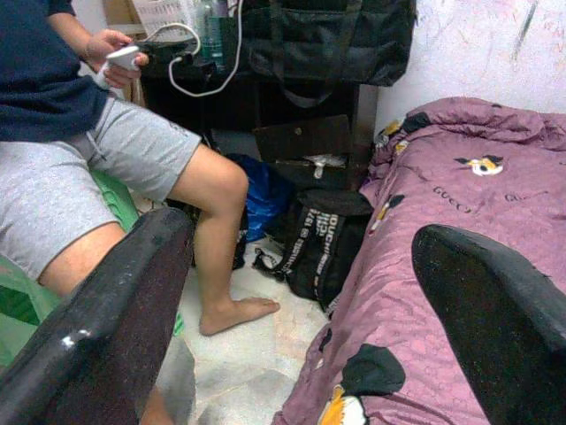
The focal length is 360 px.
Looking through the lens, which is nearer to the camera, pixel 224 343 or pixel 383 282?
pixel 383 282

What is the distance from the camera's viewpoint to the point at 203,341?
41.46 inches

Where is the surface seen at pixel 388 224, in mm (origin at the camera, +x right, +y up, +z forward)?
(233, -28, 810)

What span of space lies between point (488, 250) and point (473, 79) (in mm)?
1317

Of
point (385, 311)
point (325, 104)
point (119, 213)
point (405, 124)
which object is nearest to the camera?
point (385, 311)

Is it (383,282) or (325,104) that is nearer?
(383,282)

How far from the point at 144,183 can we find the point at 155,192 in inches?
1.34

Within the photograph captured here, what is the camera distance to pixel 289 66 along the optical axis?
92.8cm

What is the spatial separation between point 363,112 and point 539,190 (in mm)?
494

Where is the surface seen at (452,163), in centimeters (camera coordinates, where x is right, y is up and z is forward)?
(47.2, 13.7, 101.5)

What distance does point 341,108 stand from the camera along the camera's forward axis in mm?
1006

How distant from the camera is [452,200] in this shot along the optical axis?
846 mm

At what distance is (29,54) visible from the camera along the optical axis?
2.002ft

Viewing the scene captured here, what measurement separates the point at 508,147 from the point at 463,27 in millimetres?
402

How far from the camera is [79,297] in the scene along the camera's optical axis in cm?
6.0

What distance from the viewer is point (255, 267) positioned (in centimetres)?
132.2

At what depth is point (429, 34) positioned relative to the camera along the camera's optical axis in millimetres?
1164

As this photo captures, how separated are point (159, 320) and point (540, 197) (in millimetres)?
984

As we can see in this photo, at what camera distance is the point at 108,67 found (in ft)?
2.440

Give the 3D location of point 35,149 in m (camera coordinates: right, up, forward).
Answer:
(-0.426, 0.107, 0.614)

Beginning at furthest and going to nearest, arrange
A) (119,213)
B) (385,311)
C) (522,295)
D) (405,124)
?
(405,124)
(119,213)
(385,311)
(522,295)

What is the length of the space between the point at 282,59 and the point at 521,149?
756mm

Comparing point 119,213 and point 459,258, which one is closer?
point 459,258
